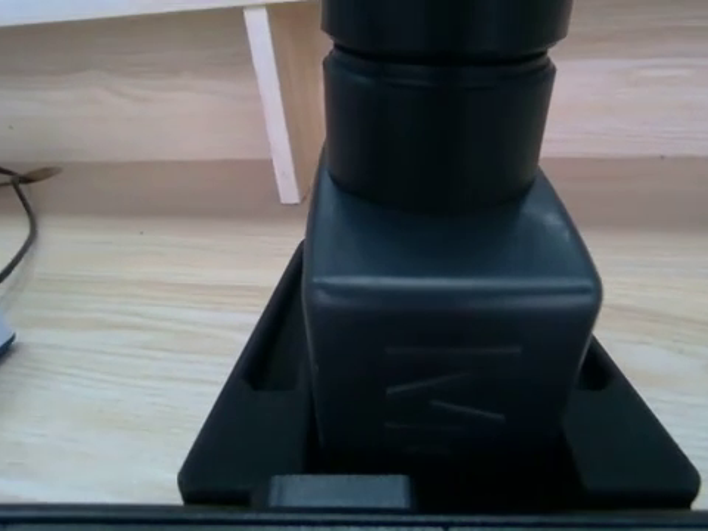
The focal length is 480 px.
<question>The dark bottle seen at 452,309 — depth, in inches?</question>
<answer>2.2 in or so.</answer>
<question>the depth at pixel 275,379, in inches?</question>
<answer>3.2 in from the camera.</answer>
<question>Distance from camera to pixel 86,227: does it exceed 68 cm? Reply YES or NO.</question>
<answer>NO</answer>
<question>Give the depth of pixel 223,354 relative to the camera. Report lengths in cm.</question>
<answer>About 27.3 cm from the camera.</answer>
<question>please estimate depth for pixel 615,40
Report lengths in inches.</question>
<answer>Approximately 14.4 in.</answer>
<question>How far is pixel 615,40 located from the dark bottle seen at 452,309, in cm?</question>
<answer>Best guess: 40.8 cm.</answer>
